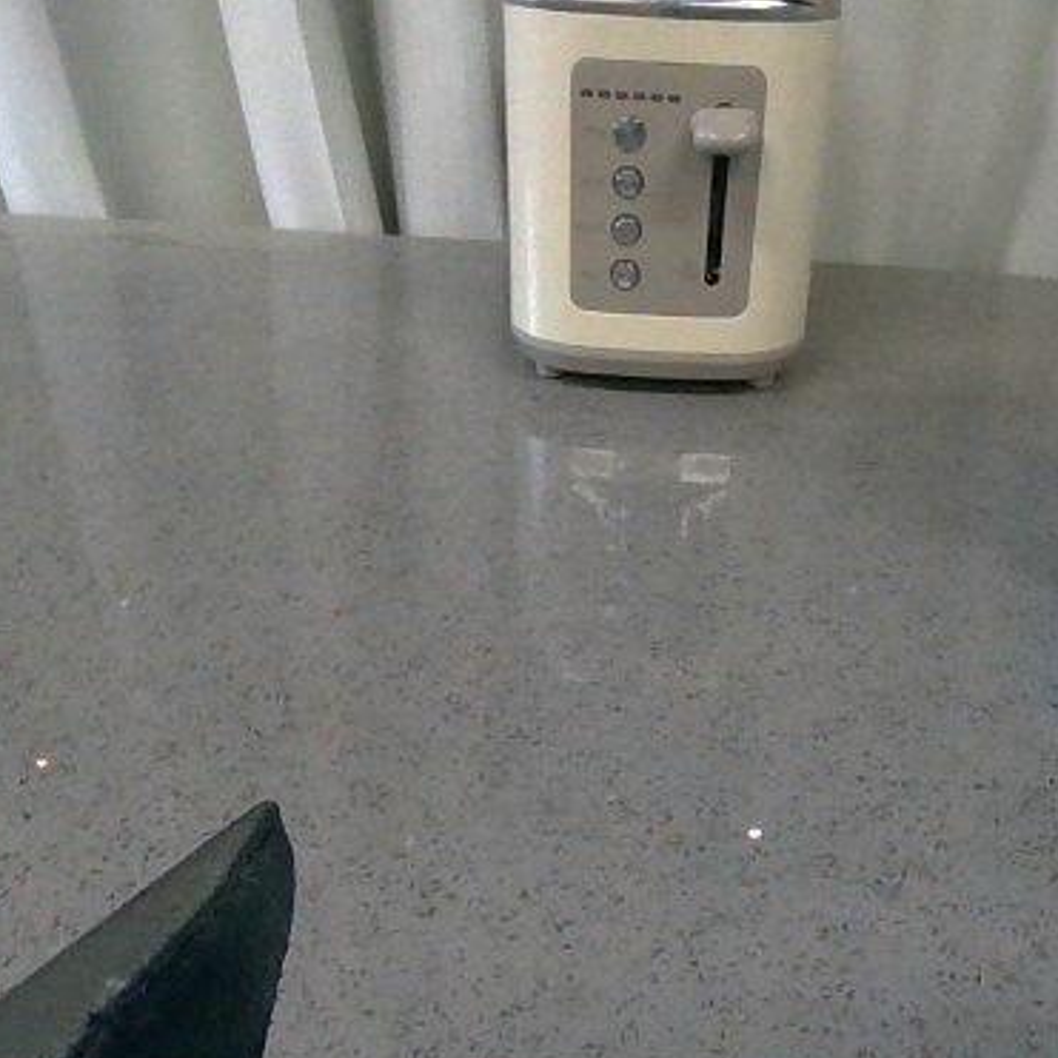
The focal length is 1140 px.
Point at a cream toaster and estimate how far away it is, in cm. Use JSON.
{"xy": [665, 75], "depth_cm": 48.3}
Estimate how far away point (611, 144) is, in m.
0.501
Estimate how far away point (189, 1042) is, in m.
0.081
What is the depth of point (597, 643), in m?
0.387
